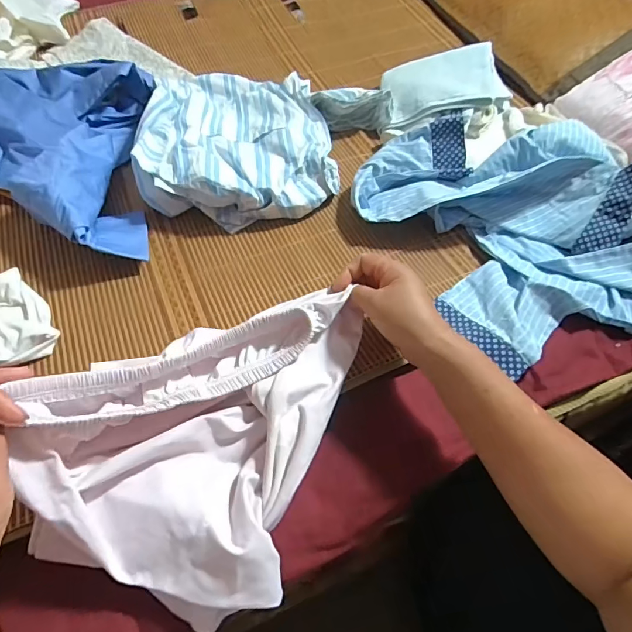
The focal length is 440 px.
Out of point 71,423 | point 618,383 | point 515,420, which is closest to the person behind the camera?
point 71,423

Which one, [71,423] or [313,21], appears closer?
[71,423]

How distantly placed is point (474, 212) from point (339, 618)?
57.1cm

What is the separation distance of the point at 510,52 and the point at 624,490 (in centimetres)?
85.8

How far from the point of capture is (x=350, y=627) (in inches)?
23.23

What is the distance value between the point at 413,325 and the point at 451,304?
0.502 feet

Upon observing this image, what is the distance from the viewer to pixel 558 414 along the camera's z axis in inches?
19.59

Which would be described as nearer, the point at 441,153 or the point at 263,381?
the point at 263,381

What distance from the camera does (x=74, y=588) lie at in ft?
1.204

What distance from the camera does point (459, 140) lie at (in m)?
0.642

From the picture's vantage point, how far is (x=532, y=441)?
0.358 meters

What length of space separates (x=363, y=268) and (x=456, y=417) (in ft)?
0.548

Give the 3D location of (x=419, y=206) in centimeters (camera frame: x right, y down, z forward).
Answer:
(13.5, -14.4, 57.5)

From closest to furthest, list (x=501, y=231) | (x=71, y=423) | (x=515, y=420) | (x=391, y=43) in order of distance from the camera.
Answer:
(x=71, y=423) → (x=515, y=420) → (x=501, y=231) → (x=391, y=43)

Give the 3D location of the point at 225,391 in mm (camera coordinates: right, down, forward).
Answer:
(-82, 67, 404)

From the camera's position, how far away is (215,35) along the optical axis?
35.53 inches

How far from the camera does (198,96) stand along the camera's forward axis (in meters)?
0.697

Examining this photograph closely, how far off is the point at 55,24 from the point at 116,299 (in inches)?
25.44

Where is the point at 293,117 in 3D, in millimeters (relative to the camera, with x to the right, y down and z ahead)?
(-35, -313, 687)

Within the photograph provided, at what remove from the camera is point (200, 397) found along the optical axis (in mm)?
388

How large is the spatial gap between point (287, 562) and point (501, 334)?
1.044ft

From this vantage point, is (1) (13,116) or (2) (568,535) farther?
(1) (13,116)

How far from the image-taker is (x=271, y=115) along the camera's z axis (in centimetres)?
70.9
